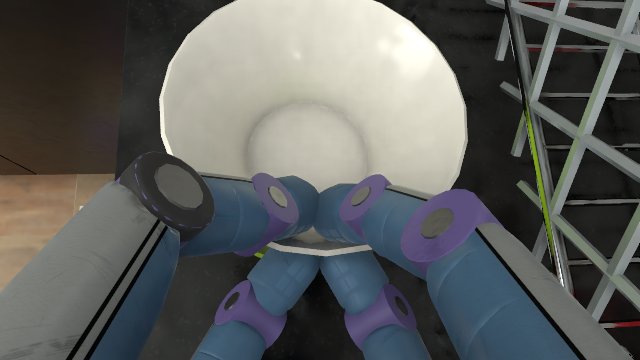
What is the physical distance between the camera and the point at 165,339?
0.788ft

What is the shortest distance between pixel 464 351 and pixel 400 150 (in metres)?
0.145

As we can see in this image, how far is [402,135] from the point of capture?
213 millimetres

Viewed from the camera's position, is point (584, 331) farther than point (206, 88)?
No

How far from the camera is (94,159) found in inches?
40.27

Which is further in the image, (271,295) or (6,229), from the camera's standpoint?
(6,229)

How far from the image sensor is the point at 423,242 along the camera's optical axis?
0.097m

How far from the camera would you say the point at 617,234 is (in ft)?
0.945

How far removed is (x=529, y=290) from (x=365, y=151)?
0.167 m

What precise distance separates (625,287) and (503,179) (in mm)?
125

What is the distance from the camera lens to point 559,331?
0.062 m

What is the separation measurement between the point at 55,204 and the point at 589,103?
125.5 centimetres

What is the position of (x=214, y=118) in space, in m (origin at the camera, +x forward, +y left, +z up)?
(0.200, 0.049, 0.029)

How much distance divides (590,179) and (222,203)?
0.933 feet

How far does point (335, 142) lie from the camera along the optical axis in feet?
0.764

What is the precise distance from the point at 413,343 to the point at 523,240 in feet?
0.546

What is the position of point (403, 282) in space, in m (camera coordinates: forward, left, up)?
(0.264, -0.052, -0.063)

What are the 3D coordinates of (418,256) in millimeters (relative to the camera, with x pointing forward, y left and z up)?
(95, -22, -17)

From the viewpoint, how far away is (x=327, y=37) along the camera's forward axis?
0.710 ft

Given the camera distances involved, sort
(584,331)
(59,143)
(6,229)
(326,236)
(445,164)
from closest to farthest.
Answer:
(584,331)
(326,236)
(445,164)
(59,143)
(6,229)

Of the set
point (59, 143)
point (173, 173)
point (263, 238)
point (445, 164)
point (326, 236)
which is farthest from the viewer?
point (59, 143)

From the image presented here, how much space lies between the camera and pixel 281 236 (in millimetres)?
141
